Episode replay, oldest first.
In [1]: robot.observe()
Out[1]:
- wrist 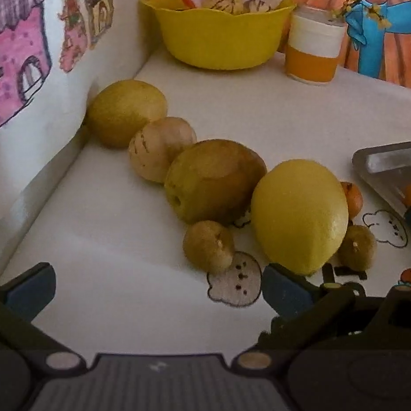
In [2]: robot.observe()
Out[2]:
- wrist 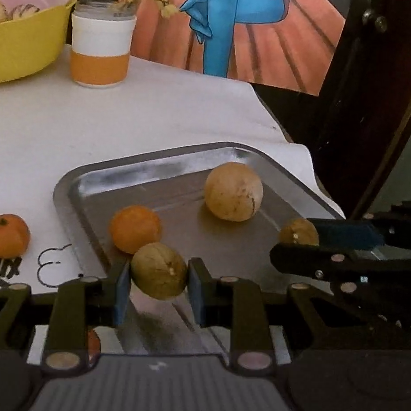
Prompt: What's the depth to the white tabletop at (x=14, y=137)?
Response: 29.4 centimeters

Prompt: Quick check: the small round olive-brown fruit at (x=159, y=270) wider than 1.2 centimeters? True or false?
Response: true

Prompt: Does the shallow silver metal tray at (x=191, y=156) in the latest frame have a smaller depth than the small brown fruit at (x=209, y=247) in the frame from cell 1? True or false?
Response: false

